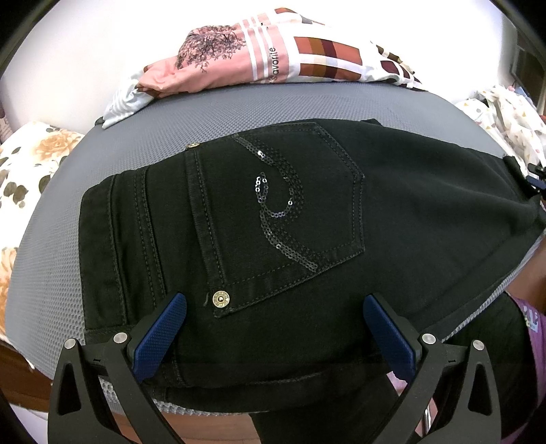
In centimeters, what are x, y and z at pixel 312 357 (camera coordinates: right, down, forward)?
(2.0, 6.4, 9.3)

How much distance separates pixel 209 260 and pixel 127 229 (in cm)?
5.6

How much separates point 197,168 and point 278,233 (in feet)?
0.216

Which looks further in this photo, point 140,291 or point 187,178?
point 187,178

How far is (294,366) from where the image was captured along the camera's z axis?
9.0cm

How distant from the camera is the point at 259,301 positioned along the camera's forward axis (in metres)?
0.104

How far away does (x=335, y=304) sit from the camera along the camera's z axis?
104mm

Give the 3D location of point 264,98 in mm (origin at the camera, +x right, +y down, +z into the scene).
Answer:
(-16, -233, 319)

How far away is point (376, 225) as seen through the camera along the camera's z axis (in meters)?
0.128

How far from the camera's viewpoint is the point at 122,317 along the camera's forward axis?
0.085m

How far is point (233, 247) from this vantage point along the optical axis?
11.4 centimetres

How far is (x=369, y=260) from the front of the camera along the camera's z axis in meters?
0.115

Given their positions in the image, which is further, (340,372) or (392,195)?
(392,195)

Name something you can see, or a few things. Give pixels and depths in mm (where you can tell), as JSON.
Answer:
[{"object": "black pants", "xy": [307, 212], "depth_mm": 129}, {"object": "grey mat", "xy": [238, 106], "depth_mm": 306}, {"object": "floral cushion", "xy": [30, 160]}]

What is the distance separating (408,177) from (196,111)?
340 millimetres

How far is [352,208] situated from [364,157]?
0.048m

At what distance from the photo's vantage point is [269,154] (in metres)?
0.139
